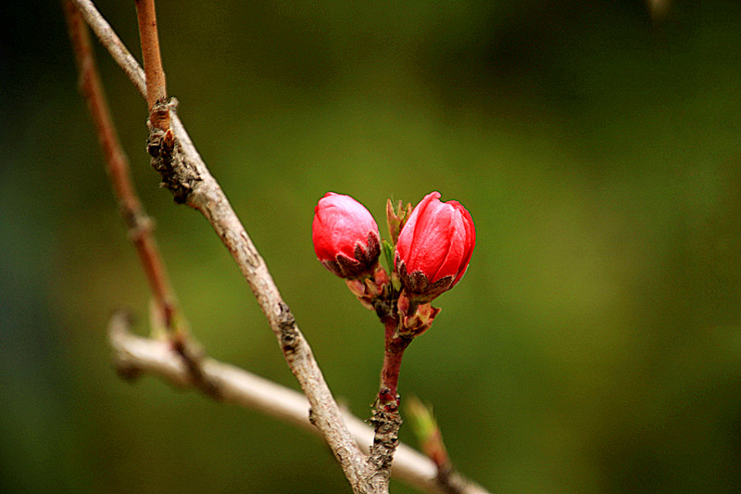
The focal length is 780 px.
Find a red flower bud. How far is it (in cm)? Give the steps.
Position in the image: (434, 247)
Endpoints: (418, 300), (449, 201)
Size in the image = sqrt((449 - 418)^2 + (300 - 201)^2) = 104 px
True size ≈ 1.6 cm
Distance = focal length * true size / size in the image = 780 * 1.6 / 104 = 12.0 cm
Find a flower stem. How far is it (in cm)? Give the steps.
Position in the image: (391, 367)
Endpoints: (387, 411), (395, 320)
Size in the image = sqrt((395 - 387)^2 + (411 - 320)^2) = 91 px
True size ≈ 1.4 cm
Distance = focal length * true size / size in the image = 780 * 1.4 / 91 = 12.0 cm
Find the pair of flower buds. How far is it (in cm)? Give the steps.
Position in the image: (412, 255)
Endpoints: (314, 236), (470, 259)
Size in the image = sqrt((470 - 314)^2 + (259 - 236)^2) = 158 px
True size ≈ 2.5 cm
Distance = focal length * true size / size in the image = 780 * 2.5 / 158 = 12.3 cm
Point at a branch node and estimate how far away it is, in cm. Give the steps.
Position in the image: (171, 162)
Endpoints: (150, 120), (187, 200)
Size in the image = sqrt((187 - 150)^2 + (200 - 120)^2) = 88 px
True size ≈ 1.3 cm
Distance = focal length * true size / size in the image = 780 * 1.3 / 88 = 11.5 cm
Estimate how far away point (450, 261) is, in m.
0.121
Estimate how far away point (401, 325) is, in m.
0.123
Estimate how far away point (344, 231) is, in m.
0.127
